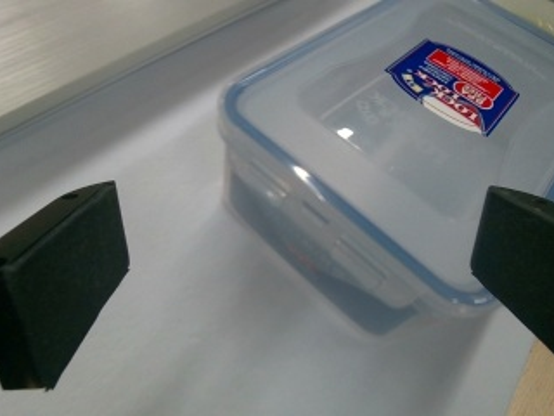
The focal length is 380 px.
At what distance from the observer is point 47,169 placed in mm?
187

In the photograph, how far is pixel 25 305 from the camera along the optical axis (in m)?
0.060

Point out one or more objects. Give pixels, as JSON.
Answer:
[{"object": "container", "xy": [416, 165]}]

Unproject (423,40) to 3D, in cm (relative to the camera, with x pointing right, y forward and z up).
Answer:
(7.1, 18.2, 8.1)

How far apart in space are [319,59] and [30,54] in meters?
0.168

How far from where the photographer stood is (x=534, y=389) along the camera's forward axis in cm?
17.9

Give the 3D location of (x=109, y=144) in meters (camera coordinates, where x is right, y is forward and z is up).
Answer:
(-0.091, 0.203, 0.034)

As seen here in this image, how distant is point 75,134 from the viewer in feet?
0.663

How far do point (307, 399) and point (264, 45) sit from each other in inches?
9.18

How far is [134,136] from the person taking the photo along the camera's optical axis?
0.684 feet

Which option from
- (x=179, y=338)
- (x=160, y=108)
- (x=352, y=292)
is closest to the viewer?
(x=179, y=338)

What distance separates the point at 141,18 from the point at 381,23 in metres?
0.158

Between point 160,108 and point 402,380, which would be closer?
point 402,380

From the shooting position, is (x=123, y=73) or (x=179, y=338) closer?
(x=179, y=338)

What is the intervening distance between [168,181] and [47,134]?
0.071 metres

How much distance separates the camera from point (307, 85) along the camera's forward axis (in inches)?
6.12

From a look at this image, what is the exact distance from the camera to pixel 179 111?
0.225 meters

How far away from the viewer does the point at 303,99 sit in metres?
0.152
